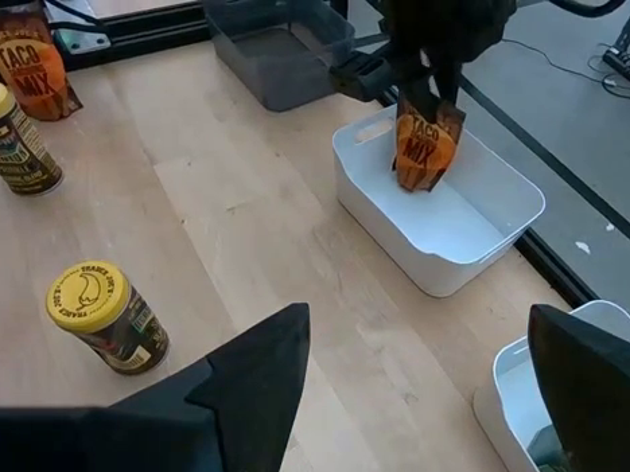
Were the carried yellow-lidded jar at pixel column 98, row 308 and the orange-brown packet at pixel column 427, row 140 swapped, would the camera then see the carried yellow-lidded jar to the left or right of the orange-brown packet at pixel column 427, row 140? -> right
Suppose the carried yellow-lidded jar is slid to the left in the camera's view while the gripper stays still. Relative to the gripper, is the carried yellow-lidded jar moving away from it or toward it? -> away from it
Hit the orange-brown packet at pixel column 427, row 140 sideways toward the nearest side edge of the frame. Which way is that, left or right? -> right
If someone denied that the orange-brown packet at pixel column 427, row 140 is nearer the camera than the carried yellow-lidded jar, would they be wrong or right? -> right
